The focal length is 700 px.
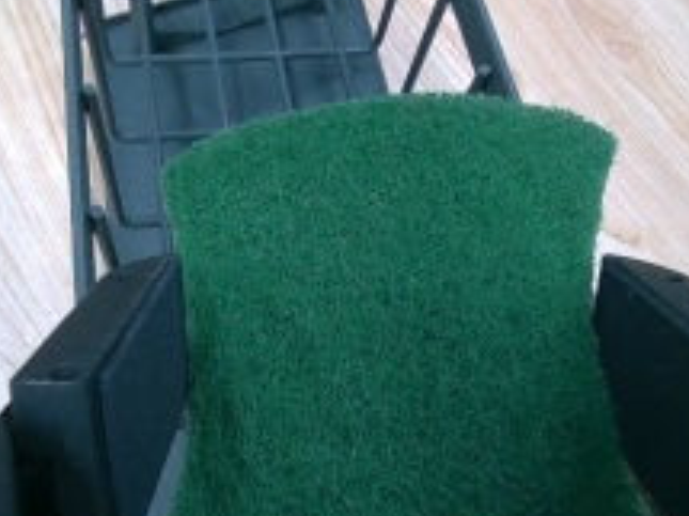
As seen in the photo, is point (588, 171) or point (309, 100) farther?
point (309, 100)

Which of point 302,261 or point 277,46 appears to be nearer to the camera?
point 302,261

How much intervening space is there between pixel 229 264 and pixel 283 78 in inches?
5.57

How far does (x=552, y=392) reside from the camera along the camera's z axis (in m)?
0.09

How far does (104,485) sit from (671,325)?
0.212 feet

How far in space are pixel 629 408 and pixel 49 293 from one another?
0.18 metres

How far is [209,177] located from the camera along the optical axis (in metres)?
0.10

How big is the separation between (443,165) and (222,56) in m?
0.14

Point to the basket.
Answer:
[216,8]

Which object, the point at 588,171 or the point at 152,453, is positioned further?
the point at 588,171

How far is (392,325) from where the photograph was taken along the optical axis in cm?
9.1

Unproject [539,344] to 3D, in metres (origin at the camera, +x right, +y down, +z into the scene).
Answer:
(0.025, 0.011, 0.091)

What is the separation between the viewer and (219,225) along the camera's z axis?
0.10 meters

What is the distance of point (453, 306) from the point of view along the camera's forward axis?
3.61 inches

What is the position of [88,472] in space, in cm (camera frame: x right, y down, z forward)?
(-2.6, 2.1, 6.8)

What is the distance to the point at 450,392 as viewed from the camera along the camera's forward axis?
0.288 feet

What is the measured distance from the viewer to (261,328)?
9.2 centimetres

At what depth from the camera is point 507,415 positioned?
3.44 inches
